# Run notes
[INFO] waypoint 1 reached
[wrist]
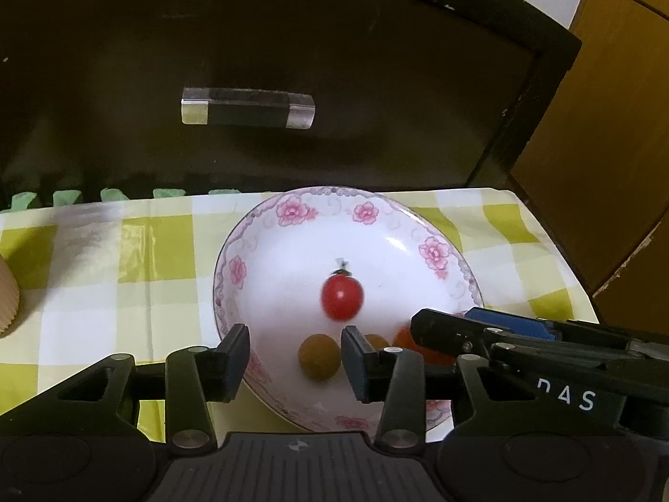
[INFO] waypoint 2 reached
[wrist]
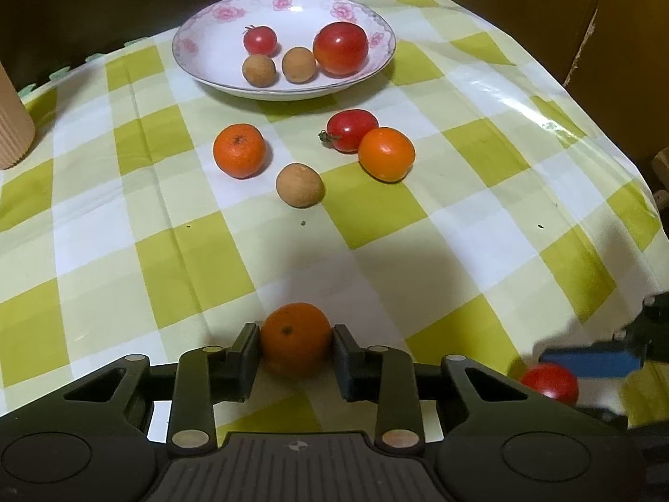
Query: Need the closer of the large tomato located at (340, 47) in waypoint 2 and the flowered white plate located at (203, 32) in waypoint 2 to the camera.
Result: the large tomato
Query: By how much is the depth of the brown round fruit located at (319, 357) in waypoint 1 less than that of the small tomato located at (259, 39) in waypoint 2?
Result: 0.063 m
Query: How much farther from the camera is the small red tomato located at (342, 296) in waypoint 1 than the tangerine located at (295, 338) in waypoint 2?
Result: 0.088 m
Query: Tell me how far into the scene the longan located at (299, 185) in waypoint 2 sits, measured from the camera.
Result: 0.199 m
